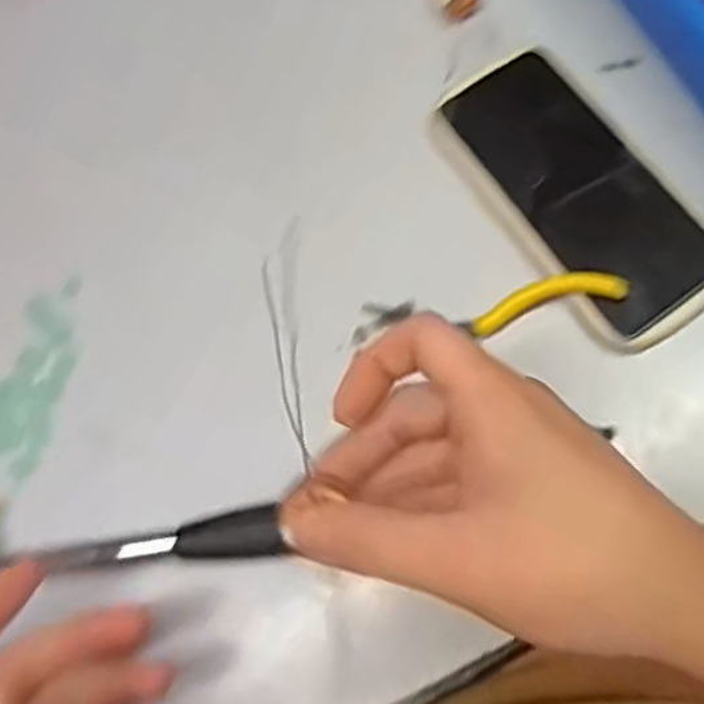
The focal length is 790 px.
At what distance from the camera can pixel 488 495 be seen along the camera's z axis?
0.235 meters

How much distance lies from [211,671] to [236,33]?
313mm

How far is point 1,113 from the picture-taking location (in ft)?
1.500

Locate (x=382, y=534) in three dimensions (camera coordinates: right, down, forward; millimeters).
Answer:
(11, 51, 248)

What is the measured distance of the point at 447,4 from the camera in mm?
414

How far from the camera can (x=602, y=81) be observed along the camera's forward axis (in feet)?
1.311

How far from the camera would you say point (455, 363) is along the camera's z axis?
0.251 m

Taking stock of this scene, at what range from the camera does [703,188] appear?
39.1 centimetres

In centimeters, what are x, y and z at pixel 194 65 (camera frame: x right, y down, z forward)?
(-8.7, -16.1, 43.7)

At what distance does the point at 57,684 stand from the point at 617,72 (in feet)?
1.199

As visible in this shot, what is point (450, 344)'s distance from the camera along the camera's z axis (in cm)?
26.0

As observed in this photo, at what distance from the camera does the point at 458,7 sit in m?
0.415

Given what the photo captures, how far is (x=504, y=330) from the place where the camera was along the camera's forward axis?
37.7 centimetres

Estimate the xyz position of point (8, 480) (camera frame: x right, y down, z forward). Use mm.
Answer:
(-148, 52, 401)
